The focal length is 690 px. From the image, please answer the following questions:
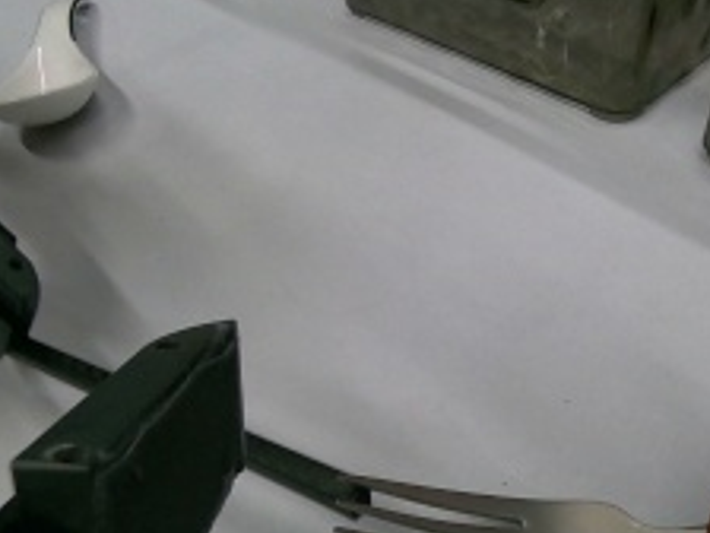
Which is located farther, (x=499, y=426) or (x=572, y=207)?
(x=572, y=207)

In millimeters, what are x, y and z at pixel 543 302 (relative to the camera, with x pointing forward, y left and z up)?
(177, -50, -10)

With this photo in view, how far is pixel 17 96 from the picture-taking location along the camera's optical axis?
0.275m

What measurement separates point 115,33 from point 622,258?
0.849 feet

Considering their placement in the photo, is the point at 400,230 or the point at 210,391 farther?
the point at 400,230

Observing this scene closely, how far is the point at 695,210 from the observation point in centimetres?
19.0

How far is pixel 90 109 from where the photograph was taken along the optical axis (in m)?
0.290

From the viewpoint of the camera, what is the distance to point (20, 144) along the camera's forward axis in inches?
11.03

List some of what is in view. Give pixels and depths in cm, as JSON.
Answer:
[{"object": "white ceramic spoon", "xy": [42, 77], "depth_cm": 28.7}]

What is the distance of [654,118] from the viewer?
0.731ft

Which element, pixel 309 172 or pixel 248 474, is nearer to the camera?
pixel 248 474

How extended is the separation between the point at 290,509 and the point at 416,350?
5.0 centimetres

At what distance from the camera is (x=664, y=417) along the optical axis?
0.482ft

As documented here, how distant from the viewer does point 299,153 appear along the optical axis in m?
0.243

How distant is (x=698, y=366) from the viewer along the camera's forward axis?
15.4 cm

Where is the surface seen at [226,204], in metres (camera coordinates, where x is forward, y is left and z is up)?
(0.230, 0.040, 0.020)

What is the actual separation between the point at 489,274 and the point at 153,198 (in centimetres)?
11.8

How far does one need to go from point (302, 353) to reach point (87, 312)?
0.225 ft
